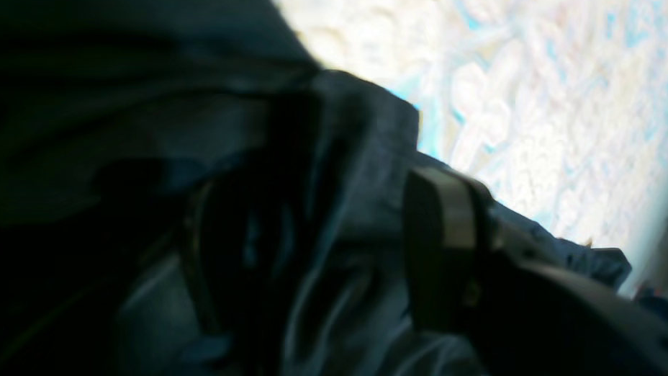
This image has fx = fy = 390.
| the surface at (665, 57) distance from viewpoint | 18.8 inches. |
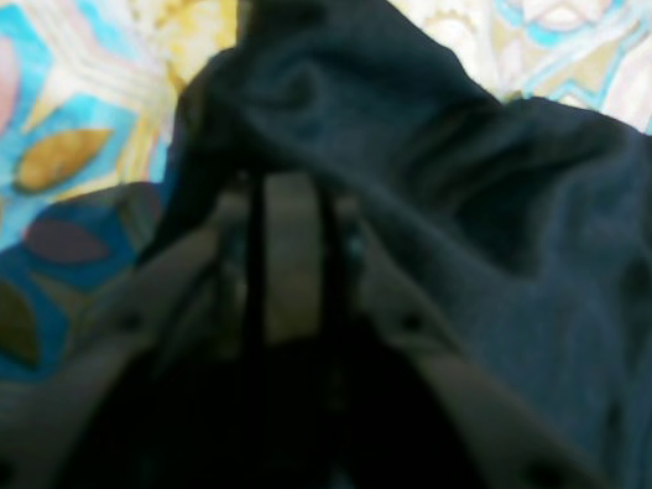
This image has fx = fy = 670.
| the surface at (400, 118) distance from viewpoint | 6.2 inches. |
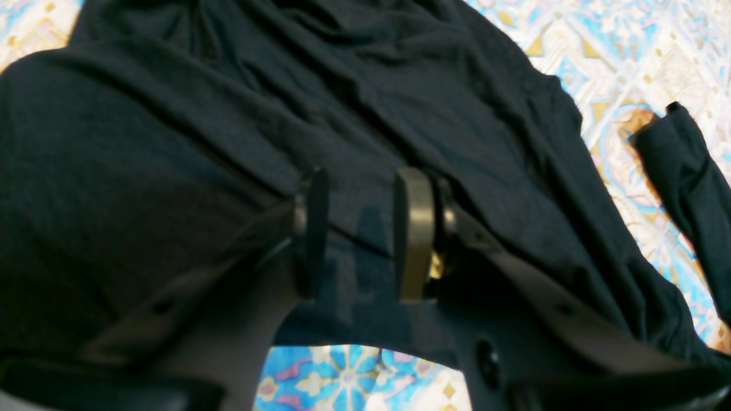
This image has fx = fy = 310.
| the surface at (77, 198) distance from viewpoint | 6.4 inches. |
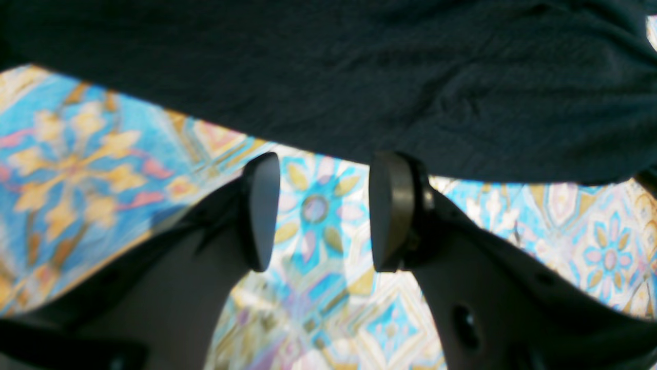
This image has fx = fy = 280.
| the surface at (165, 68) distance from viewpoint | 5.8 inches. |
